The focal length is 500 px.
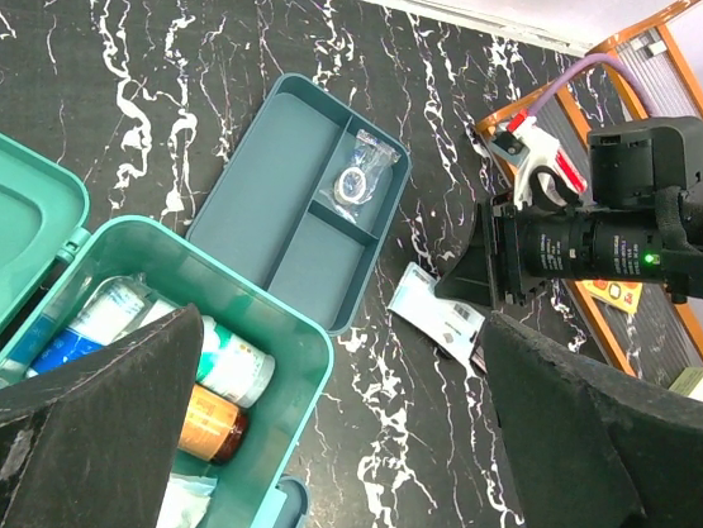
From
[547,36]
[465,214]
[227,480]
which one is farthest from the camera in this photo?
[547,36]

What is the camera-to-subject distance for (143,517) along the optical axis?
10.8 centimetres

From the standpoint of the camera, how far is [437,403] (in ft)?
1.594

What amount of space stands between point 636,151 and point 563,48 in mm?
482

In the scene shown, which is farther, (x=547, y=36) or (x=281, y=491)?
(x=547, y=36)

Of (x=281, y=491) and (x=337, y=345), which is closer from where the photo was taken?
(x=281, y=491)

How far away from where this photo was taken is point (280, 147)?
0.467 m

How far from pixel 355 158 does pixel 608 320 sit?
39.1cm

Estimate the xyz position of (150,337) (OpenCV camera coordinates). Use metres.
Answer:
(-0.047, 0.017, 0.116)

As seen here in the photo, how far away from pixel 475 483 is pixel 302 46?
47.2 cm

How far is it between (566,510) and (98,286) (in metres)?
0.333

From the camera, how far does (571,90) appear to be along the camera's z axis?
28.23 inches

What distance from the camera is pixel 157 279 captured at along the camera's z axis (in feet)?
1.142

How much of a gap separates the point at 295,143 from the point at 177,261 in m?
0.210

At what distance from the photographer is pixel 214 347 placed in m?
0.352

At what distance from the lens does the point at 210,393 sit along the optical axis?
357mm

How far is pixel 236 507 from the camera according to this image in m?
0.296

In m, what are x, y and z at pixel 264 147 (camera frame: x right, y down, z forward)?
(-0.081, -0.108, 0.459)

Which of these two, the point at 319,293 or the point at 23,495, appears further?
the point at 319,293

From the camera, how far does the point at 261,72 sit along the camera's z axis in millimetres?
478

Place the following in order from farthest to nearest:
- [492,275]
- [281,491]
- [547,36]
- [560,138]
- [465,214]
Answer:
[547,36] > [560,138] > [465,214] > [492,275] > [281,491]

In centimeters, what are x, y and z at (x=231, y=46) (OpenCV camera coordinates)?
(-11.5, -20.8, 46.9)

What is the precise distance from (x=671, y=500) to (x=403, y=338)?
424 mm
